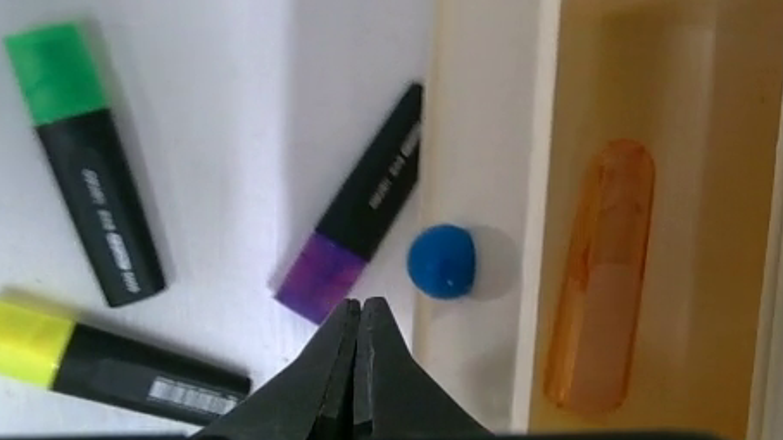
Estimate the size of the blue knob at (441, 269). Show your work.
Real size: about 1.8 cm
Edge pixels: (441, 225), (441, 299)
Size in pixels = 299 - 225 = 74 px
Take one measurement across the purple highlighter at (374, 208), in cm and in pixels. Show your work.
Real size: about 2.4 cm
Edge pixels: (342, 188), (393, 220)
Size in pixels = sqrt((393 - 342)^2 + (220 - 188)^2) = 60 px
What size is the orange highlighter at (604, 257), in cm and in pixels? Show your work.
Real size: about 8.4 cm
Edge pixels: (580, 412), (623, 140)
Size in pixels = sqrt((623 - 580)^2 + (412 - 140)^2) = 275 px
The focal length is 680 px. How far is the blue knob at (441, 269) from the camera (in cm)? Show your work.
Depth = focal length * real size / size in pixels = 680 * 1.8 / 74 = 16.5 cm
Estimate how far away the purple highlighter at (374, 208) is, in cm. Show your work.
Depth = focal length * real size / size in pixels = 680 * 2.4 / 60 = 27.2 cm
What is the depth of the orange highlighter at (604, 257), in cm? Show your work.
Depth = focal length * real size / size in pixels = 680 * 8.4 / 275 = 20.8 cm
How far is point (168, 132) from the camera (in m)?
0.265
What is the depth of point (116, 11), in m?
0.255
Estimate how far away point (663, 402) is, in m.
0.209
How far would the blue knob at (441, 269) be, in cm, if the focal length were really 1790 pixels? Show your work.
Depth = focal length * real size / size in pixels = 1790 * 1.8 / 74 = 43.5 cm
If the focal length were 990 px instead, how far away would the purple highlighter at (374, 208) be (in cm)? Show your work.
Depth = focal length * real size / size in pixels = 990 * 2.4 / 60 = 39.6 cm
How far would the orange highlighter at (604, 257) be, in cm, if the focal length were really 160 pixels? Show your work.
Depth = focal length * real size / size in pixels = 160 * 8.4 / 275 = 4.9 cm
